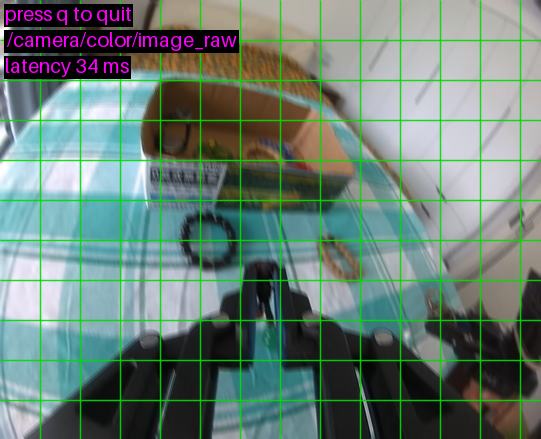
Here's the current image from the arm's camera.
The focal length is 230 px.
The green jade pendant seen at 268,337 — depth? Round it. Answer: 8 inches
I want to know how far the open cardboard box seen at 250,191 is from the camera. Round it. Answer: 11 inches
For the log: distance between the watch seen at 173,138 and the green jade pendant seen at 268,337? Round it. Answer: 12 inches
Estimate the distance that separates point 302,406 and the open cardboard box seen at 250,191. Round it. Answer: 10 inches
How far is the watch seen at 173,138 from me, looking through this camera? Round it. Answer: 13 inches
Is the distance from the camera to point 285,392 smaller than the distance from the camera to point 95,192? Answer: yep
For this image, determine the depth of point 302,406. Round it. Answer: 7 inches
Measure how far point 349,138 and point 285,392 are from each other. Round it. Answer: 26 inches
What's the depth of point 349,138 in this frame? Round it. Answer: 25 inches
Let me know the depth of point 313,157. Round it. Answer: 17 inches
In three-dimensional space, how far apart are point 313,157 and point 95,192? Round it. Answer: 14 inches
